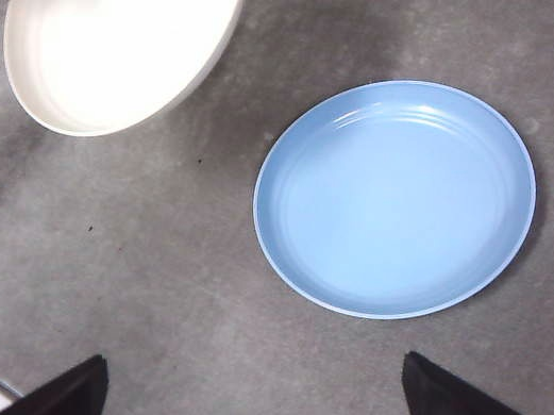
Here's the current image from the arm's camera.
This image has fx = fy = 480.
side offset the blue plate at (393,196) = 107 mm to the right
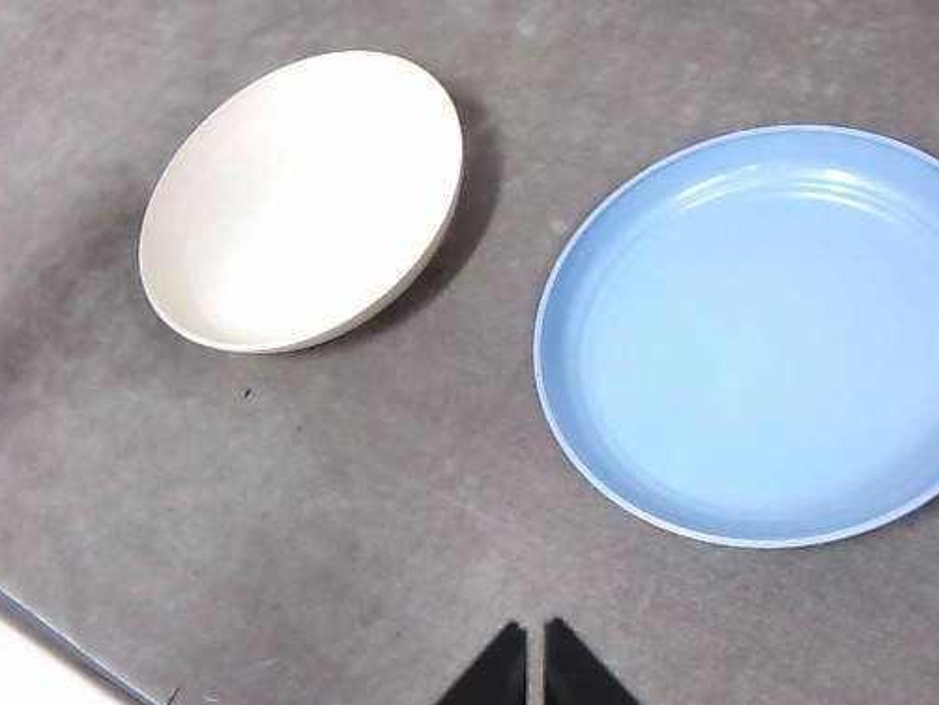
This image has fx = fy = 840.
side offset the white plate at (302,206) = 134 mm to the left
